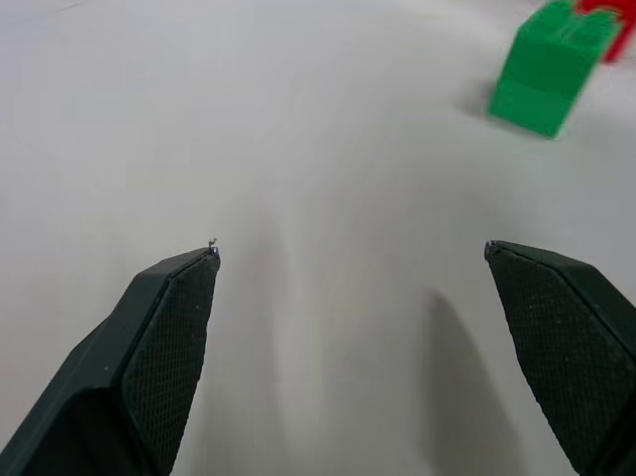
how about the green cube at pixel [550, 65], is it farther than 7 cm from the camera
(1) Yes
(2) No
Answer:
(1)
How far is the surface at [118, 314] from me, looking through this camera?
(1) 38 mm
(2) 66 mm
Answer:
(2)
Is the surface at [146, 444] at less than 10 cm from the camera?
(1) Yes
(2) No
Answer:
(1)
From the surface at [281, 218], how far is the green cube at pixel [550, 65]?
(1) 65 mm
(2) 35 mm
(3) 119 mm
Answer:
(3)
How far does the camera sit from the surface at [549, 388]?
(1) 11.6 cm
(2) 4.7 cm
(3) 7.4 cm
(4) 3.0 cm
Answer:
(3)
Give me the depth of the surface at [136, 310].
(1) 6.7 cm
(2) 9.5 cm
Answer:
(1)
